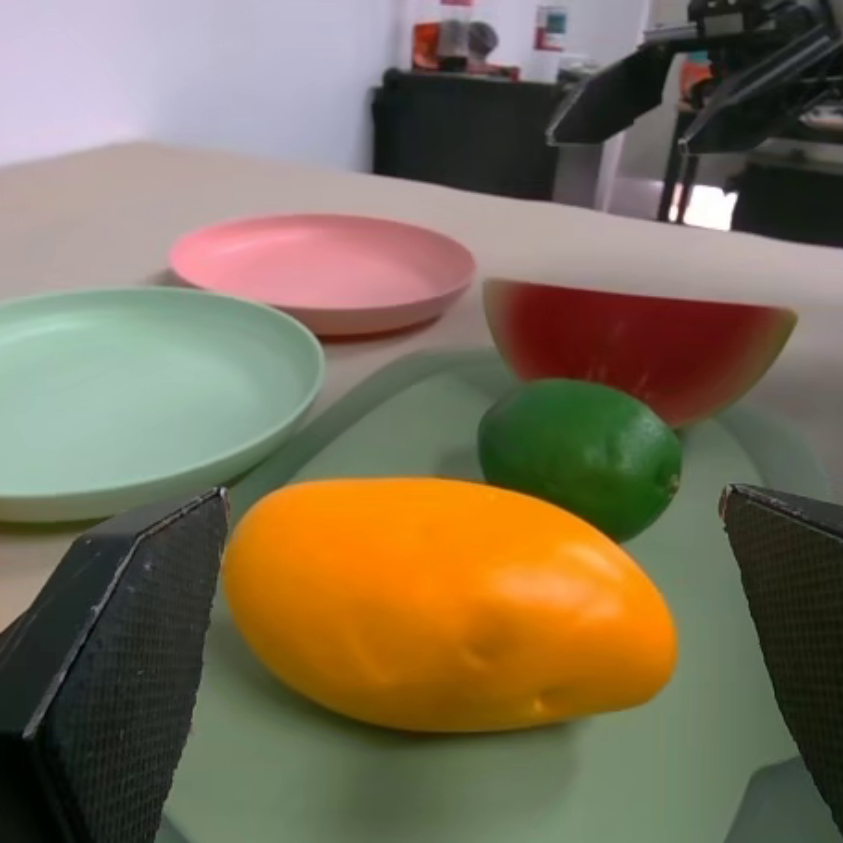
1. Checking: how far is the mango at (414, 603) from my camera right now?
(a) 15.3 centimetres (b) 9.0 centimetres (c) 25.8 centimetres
a
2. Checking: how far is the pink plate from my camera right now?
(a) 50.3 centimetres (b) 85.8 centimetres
a
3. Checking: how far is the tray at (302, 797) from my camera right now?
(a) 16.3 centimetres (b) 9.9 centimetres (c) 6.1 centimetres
a
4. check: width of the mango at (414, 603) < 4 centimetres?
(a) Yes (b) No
b
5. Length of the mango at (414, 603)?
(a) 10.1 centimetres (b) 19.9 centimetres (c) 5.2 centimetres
a
